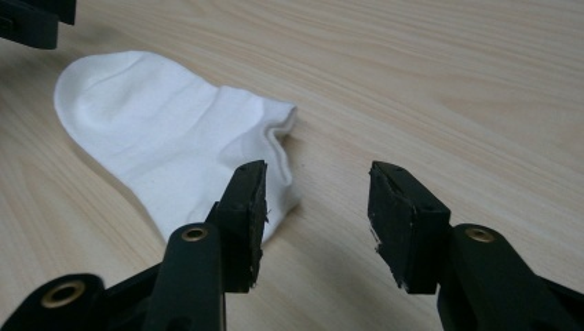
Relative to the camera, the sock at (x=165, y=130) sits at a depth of 17.9 centimetres.
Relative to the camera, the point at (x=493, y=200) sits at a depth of 13.4 centimetres.
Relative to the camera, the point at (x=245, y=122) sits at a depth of 16.6 centimetres.
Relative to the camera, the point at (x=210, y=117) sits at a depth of 17.4 centimetres.
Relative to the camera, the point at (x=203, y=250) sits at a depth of 6.2 centimetres.
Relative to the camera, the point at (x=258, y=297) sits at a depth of 12.6 centimetres.
